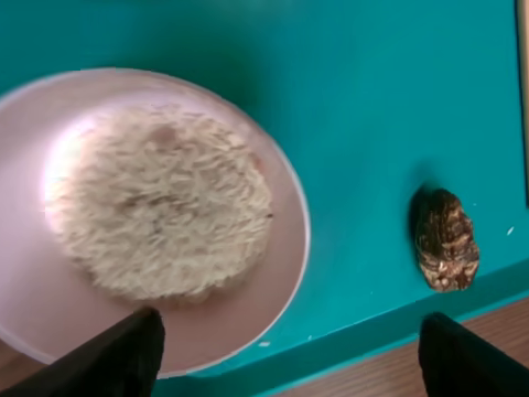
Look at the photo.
the bowl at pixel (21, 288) axial distance ahead of gripper (millimetres): 36
the bowl left or right of hand: left
